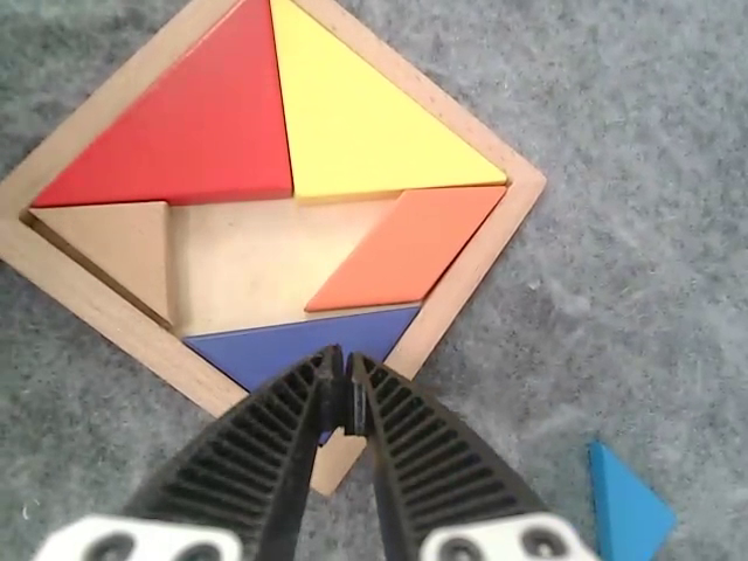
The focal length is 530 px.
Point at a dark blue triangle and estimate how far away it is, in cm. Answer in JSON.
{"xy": [298, 339], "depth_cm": 15.2}
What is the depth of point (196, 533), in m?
0.071
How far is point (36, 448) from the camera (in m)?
0.140
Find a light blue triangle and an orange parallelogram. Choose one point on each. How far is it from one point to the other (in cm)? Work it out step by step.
Light blue triangle: at (625, 508), depth ~ 16.8 cm
Orange parallelogram: at (409, 246), depth ~ 16.1 cm
Difference across the image ~ 10.8 cm
Depth difference = 16.8 - 16.1 = 0.7 cm
Total distance = sqrt(difference across the image**2 + depth difference**2) = sqrt(10.8**2 + 0.7**2) = 10.8 cm
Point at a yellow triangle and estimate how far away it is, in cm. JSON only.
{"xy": [357, 123], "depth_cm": 16.4}
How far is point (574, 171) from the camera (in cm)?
19.1
